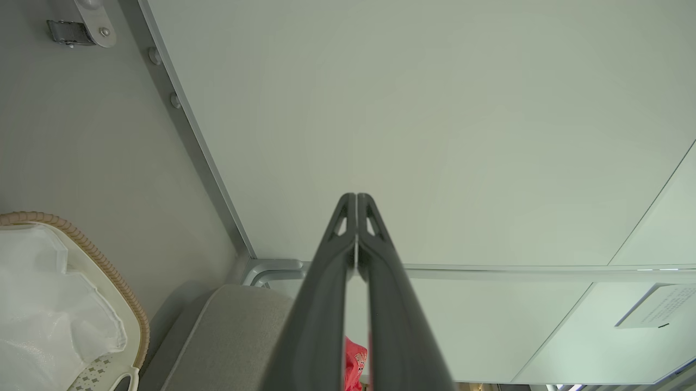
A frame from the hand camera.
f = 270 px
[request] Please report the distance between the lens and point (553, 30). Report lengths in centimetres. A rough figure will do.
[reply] 47 centimetres
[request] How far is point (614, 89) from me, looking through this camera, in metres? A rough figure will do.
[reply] 0.51 metres
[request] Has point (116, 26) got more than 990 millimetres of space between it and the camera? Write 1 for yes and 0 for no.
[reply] 0
